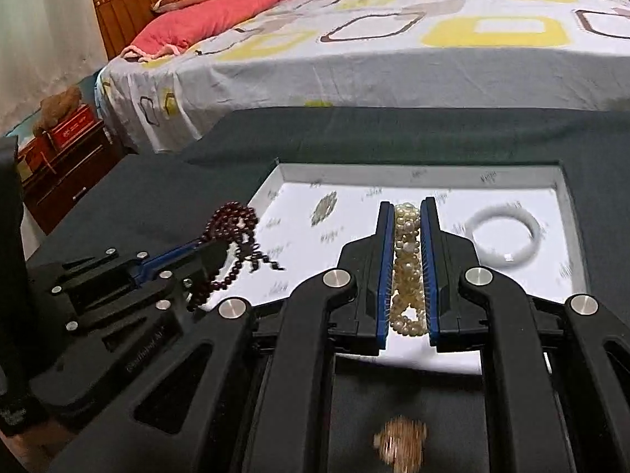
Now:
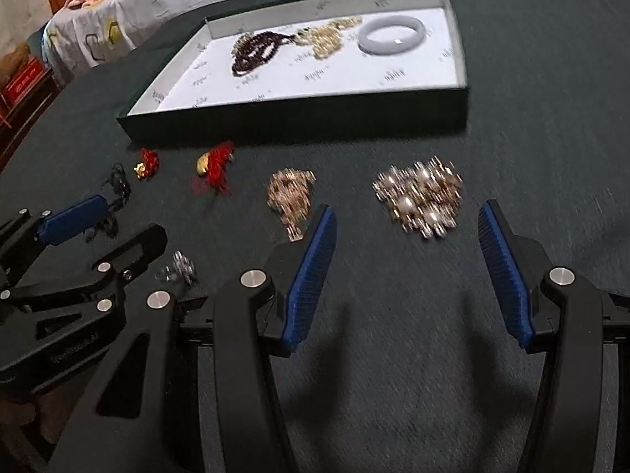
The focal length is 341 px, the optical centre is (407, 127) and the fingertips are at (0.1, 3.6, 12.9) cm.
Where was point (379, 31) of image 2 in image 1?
[486, 227]
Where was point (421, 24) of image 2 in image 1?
[535, 223]
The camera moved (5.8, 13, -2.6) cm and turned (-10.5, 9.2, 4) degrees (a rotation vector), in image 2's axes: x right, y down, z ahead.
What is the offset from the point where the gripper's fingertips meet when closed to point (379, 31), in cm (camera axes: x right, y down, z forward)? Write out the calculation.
Same point in image 1: (486, 227)
Lens distortion: small
With the camera's turn undone = (486, 227) rotated by (10.5, -9.2, -4) degrees = (432, 157)
Shift in y = 157 - 31 = 126 px
Pixels from centre = 157 - 127 = 30 px
Depth = (focal length * move down - pixels from centre * move ahead) / shift = (341 * 13 - 30 * (-2.6)) / 126 = (4433 - (-78)) / 126 = 4511 / 126 = 35.8 cm
Right of the camera ~ -3.1 cm
Down from the camera ~ -10.3 cm
From the fingertips = (right, down, depth) - fingertips = (-3.1, -10.3, 35.8) - (0.1, 3.6, 12.9) = (-3.2, -13.9, 22.9) cm
Between the fingers? no
